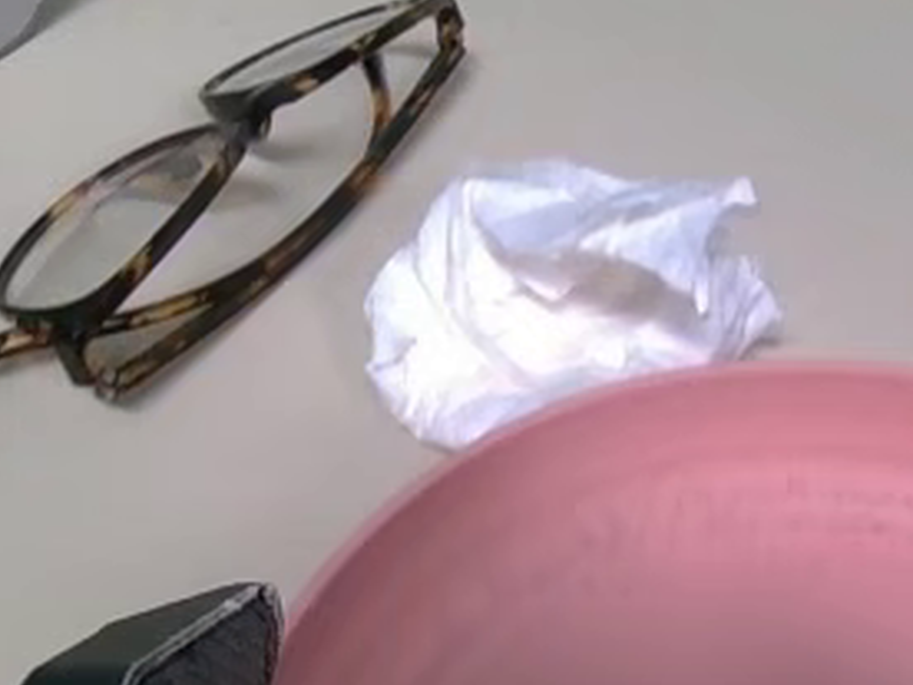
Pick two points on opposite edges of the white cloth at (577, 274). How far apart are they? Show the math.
Physical size: about 6.6 cm
Edge pixels: (376, 339), (723, 228)
Size in the image = sqrt((723 - 376)^2 + (339 - 228)^2) = 364 px
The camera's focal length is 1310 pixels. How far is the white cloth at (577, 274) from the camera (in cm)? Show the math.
Distance from the camera = focal length * physical size / size in the image = 1310 * 6.6 / 364 = 23.8 cm
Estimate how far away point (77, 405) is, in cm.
22.7
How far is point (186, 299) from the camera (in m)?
0.241
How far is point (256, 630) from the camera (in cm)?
9.4
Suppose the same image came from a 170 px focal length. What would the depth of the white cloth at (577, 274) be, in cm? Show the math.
Distance from the camera = focal length * physical size / size in the image = 170 * 6.6 / 364 = 3.1 cm
